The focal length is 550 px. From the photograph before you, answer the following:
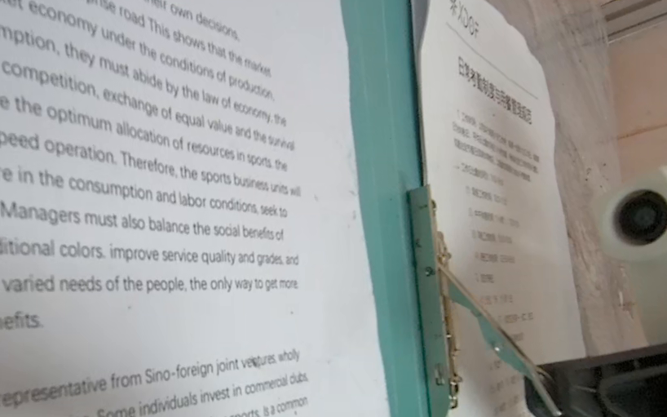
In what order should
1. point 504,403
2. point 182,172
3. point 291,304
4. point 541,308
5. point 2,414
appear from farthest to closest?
point 541,308 → point 504,403 → point 291,304 → point 182,172 → point 2,414

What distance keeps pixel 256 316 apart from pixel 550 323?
0.956ft

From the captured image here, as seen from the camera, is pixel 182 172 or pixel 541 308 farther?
pixel 541 308

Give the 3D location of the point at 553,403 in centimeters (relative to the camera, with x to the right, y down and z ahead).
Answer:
(7.1, 6.2, 19.6)

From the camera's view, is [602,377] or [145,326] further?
[602,377]

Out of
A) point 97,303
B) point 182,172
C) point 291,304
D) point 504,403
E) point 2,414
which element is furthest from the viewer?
point 504,403

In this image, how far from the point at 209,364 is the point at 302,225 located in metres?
0.056

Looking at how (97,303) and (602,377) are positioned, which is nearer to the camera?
(97,303)

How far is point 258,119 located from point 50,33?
0.064 metres

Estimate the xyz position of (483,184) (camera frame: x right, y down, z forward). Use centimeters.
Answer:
(7.1, -0.8, 31.0)

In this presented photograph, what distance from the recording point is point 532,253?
37.0 cm

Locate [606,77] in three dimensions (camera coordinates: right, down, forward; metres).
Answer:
(0.287, -0.123, 0.732)

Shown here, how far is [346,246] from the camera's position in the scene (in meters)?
0.187

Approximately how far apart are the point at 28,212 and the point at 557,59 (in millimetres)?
495

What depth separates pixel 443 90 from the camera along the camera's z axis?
0.925 ft

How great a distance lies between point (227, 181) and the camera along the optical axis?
0.474 ft

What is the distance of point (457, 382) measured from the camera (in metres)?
0.233

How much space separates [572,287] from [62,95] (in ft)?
1.379

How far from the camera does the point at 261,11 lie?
172mm

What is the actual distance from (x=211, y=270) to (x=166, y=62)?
0.048 meters

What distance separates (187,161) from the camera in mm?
134

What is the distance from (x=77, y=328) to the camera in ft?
0.321

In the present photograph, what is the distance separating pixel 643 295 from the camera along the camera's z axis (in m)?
0.270
